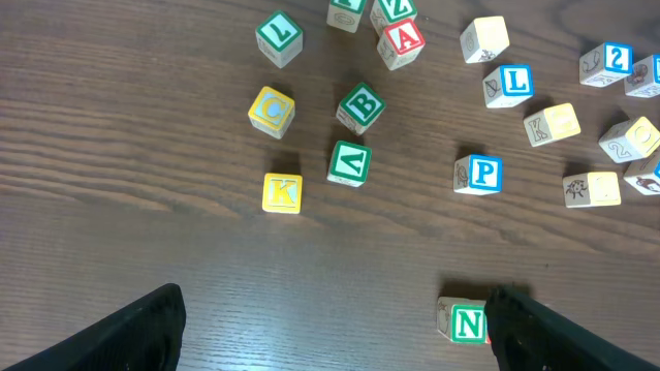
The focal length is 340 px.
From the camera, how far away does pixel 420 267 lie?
0.303m

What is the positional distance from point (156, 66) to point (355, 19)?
18.7cm

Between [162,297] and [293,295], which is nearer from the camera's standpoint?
[162,297]

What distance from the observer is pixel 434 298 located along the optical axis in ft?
0.988

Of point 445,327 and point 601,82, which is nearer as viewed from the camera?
point 445,327

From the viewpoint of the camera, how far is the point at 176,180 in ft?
0.961

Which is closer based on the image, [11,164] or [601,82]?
[11,164]

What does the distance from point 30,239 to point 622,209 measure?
54.3 cm

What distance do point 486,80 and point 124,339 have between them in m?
0.348

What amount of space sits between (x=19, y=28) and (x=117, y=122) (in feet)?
0.397

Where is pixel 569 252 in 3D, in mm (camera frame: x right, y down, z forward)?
(231, 65, 319)

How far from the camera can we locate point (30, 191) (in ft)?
0.921

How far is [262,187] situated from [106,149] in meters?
0.139

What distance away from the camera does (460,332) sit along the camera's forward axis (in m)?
0.270

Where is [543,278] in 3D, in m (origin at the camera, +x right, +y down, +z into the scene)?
(0.202, 0.088, 0.313)

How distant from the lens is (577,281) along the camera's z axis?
316mm

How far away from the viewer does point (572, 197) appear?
31.5cm

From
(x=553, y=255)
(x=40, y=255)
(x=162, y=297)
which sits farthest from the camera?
(x=553, y=255)

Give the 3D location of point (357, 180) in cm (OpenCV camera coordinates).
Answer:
(2.3, -0.4, 27.8)

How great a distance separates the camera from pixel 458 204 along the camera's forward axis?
314mm

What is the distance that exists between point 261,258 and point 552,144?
30.3 centimetres

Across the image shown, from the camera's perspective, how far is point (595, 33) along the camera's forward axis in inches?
13.88

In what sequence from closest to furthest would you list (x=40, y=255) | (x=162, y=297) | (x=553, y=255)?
(x=162, y=297) → (x=40, y=255) → (x=553, y=255)
